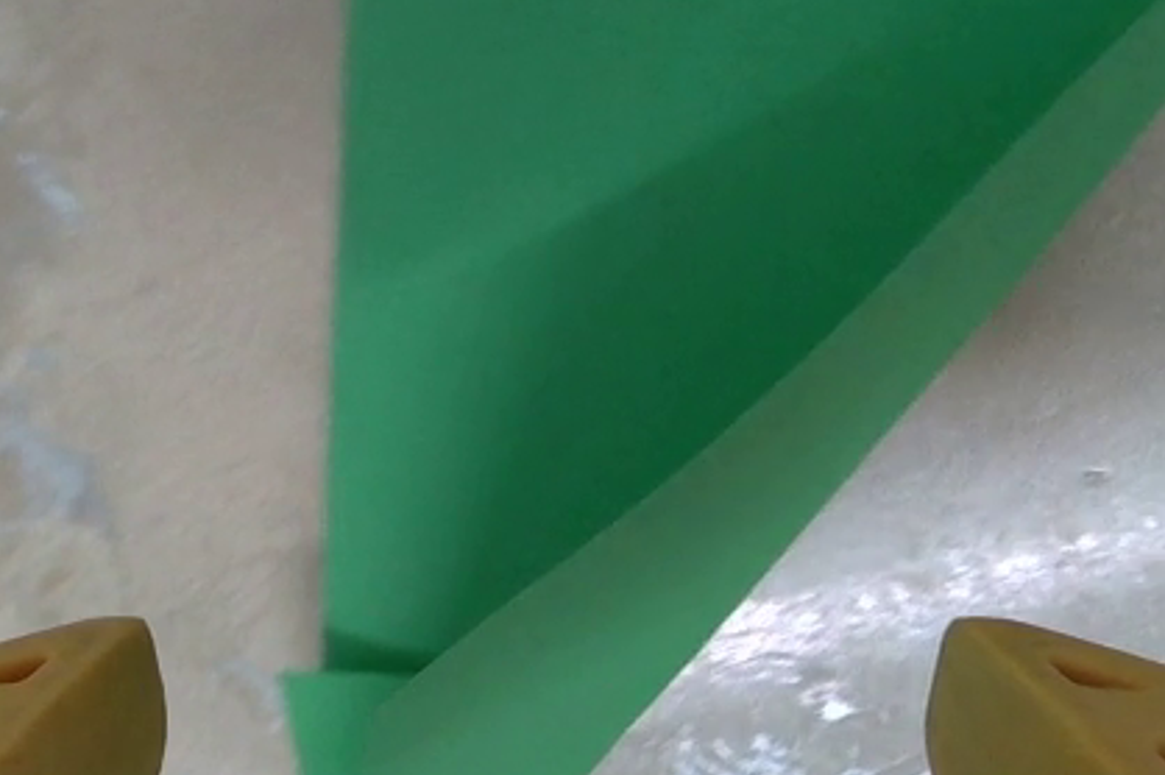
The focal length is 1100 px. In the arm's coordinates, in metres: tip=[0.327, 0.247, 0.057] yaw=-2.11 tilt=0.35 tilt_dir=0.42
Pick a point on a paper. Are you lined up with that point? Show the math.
Paper: pixel (684, 310)
Spot straight below the gripper: (646, 472)
Gap right in the image ≈ 0.004 m
Gap up in the image ≈ 0.021 m
Image right, in the arm's axes = (cos(yaw), sin(yaw)) = (cos(-2.11), sin(-2.11)) = (-0.513, -0.858)
Image up, in the arm's axes = (-sin(yaw), cos(yaw)) = (0.858, -0.513)
Move = gap right · image right + gap up · image up = 0.004 · (-0.513, -0.858) + 0.021 · (0.858, -0.513) = (0.016, -0.014) m
Goal = tip + move = (0.327, 0.247) + (0.016, -0.014) = (0.343, 0.233) m
Distance to move = √(0.016² + (-0.014)²) = 0.021 m
Lined up (within 0.02 m)? 0.021 ≥ 0.02, so no
